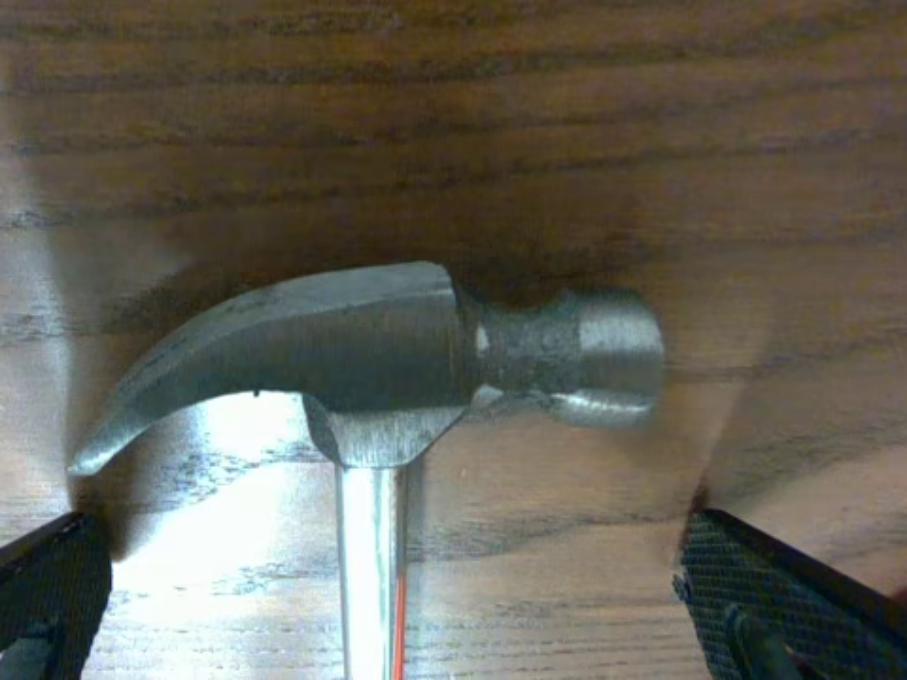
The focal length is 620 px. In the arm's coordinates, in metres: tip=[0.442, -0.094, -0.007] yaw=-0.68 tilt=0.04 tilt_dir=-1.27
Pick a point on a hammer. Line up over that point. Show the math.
Hammer: at (395, 352)
Where the gripper would land: (382, 562)
Offset right in the image: about 0.001 m
Offset up in the image: about 0.043 m
Image right, in the arm's axes = (cos(yaw), sin(yaw)) = (cos(-0.68), sin(-0.68)) = (0.778, -0.629)
Image up, in the arm's axes = (-sin(yaw), cos(yaw)) = (0.629, 0.778)
Move = offset right * image right + offset up * image up = 0.001 * (0.778, -0.629) + 0.043 * (0.629, 0.778) = (0.028, 0.033) m
Target = tip + move = (0.442, -0.094) + (0.028, 0.033) = (0.470, -0.061) m
Length of the move = sqrt(0.028^2 + 0.033^2) = 0.043 m
Already lined up (within 0.02 m)? 0.043 >= 0.02, so no
